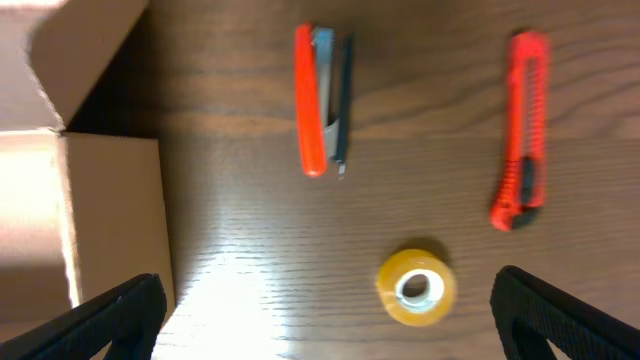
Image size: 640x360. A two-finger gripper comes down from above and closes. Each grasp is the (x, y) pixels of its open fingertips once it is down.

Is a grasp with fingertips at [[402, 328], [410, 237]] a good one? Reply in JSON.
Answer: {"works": true}

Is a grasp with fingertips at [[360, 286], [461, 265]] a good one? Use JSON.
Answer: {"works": true}

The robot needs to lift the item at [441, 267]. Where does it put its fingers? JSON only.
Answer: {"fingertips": [[374, 312], [451, 252]]}

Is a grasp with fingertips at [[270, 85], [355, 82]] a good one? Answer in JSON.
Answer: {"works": true}

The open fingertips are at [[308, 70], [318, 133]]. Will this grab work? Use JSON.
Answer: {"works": false, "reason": "too_narrow"}

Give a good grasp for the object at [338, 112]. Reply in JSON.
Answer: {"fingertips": [[273, 102], [368, 107]]}

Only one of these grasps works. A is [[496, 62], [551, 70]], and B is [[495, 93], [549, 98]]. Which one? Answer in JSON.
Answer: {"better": "B", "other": "off_balance"}

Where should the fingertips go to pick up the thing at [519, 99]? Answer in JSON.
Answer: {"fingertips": [[492, 111], [551, 141]]}

